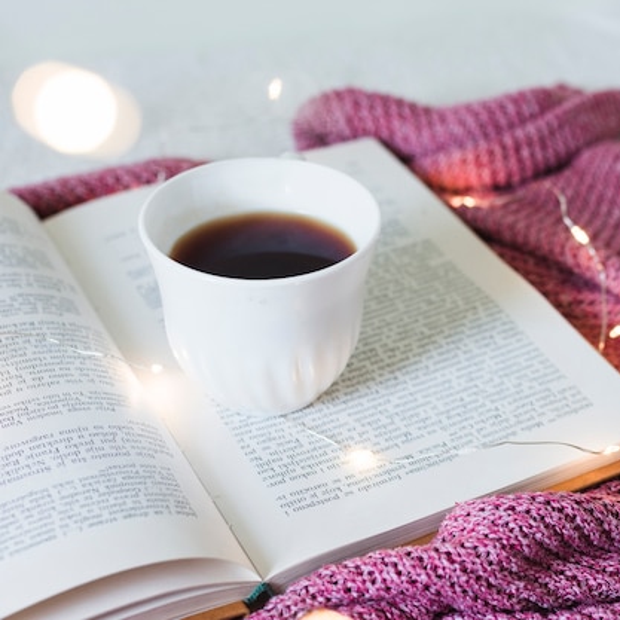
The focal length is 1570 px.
How long would the black coffee in mug @ 262,246 be if I held it up to a ruler?
[A] 2.6 centimeters
[B] 6.2 centimeters
[C] 4.0 centimeters
Answer:
[B] 6.2 centimeters
Let me know the depth of the white ceramic mug @ 260,312.
[A] 93.9 centimeters
[B] 26.3 centimeters
[C] 49.7 centimeters
[D] 177.3 centimeters
Answer:
[C] 49.7 centimeters
Whats the length of the mug rim
[A] 4.0 centimeters
[B] 7.9 centimeters
[C] 15.9 centimeters
[D] 2.0 centimeters
Answer:
[B] 7.9 centimeters
Ignore everything else; how wide is the white ceramic mug @ 260,312?
[A] 22.6 centimeters
[B] 8.5 centimeters
[C] 13.8 centimeters
[D] 5.2 centimeters
Answer:
[B] 8.5 centimeters
